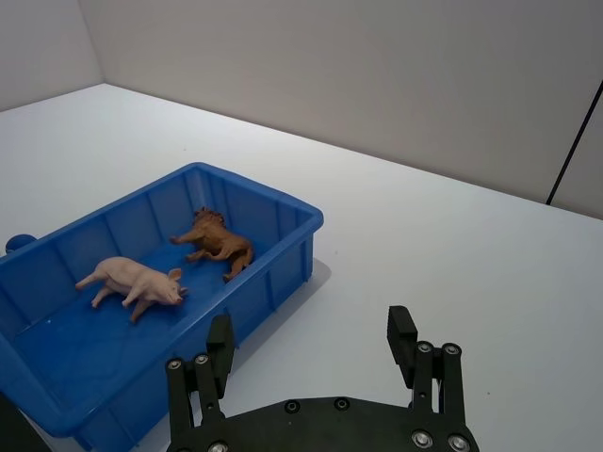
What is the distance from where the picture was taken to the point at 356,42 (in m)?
0.502

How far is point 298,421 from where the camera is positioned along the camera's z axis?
0.360ft

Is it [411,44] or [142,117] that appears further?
[142,117]

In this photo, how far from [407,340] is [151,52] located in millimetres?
804

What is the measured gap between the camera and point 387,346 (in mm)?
304

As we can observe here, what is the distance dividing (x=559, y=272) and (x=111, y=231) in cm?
43.6

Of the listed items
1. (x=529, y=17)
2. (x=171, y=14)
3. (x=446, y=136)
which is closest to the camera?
(x=529, y=17)

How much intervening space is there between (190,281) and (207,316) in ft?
0.406

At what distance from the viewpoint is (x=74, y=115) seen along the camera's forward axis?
72.8 centimetres

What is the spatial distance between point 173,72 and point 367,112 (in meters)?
0.430

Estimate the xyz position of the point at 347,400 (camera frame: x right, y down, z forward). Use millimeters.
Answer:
(15, 55, 116)

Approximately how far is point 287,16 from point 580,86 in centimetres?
38.4

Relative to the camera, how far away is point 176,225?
0.412 meters

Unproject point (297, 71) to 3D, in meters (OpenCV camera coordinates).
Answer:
(-0.003, -0.244, 0.579)

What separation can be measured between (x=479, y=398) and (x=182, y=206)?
1.091 feet

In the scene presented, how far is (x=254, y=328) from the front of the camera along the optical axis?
0.317 metres

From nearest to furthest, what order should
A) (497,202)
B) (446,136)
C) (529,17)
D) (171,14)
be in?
(529,17), (497,202), (446,136), (171,14)

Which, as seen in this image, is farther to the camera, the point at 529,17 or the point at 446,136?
the point at 446,136

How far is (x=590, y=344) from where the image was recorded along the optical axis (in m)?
0.298

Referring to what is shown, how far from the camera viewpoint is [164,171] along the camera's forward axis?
0.547 metres

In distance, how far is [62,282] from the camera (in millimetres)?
330

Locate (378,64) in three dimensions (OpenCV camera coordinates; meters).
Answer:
(0.107, -0.220, 0.501)

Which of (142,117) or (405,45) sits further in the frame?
(142,117)
